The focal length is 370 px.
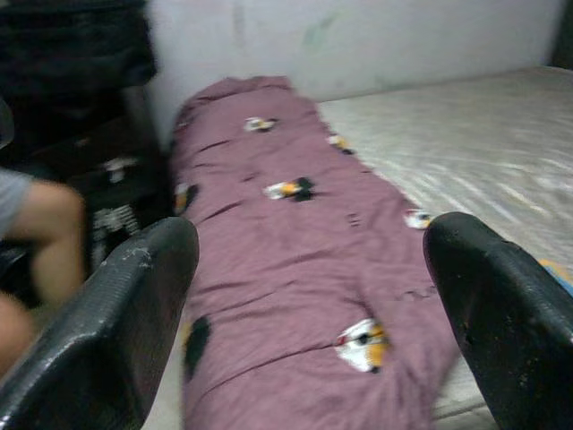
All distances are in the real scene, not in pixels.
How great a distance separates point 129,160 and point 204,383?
0.872m

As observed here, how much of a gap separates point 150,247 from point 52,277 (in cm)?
99.4

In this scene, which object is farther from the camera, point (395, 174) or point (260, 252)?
point (395, 174)

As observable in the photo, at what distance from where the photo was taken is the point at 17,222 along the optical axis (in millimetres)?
814

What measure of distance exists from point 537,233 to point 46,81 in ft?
3.948

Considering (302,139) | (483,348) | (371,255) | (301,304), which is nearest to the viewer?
(483,348)

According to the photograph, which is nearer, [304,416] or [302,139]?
[304,416]

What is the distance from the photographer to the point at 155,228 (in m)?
0.086

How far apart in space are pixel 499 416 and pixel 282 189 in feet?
2.716

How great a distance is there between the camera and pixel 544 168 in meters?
0.903

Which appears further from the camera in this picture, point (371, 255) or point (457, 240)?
point (371, 255)

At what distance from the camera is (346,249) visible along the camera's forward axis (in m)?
0.671

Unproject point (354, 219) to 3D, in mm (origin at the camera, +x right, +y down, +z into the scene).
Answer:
(133, 10, 754)

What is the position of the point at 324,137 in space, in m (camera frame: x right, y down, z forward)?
(0.107, -0.234, 1.118)

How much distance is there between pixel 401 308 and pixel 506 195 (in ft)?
1.660

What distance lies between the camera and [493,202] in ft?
2.611

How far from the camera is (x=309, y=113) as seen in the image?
1.320 m

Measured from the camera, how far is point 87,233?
1.123 m

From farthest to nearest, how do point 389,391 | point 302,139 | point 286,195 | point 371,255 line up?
point 302,139
point 286,195
point 371,255
point 389,391

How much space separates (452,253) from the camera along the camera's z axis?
86mm

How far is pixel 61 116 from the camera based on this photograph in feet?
3.354

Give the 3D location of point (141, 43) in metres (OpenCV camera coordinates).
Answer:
(-0.418, -0.483, 1.031)
